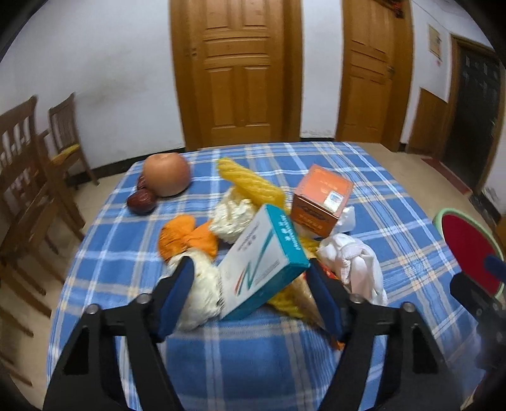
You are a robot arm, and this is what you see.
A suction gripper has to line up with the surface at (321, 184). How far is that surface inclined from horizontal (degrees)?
Approx. 16°

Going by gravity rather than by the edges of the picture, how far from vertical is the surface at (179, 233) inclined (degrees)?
Approx. 60°

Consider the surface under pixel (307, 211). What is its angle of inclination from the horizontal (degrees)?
Approx. 79°

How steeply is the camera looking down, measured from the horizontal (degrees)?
Approx. 41°

